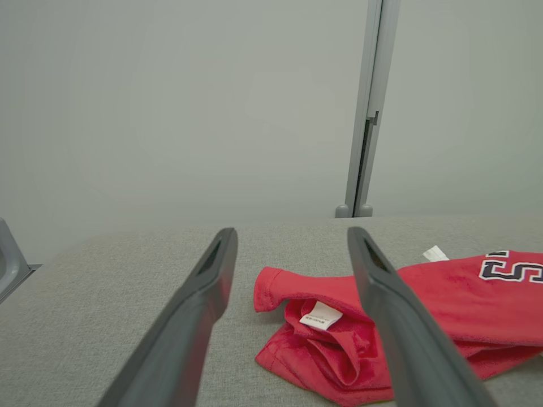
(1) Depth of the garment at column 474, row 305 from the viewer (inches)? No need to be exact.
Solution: 9 in
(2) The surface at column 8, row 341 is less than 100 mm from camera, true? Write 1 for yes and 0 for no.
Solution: 0
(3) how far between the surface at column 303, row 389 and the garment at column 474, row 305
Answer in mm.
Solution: 167 mm
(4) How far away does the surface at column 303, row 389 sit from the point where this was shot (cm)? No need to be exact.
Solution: 21 cm
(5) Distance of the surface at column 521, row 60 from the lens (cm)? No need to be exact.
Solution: 64 cm
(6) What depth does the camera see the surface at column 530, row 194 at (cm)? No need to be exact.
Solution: 81 cm
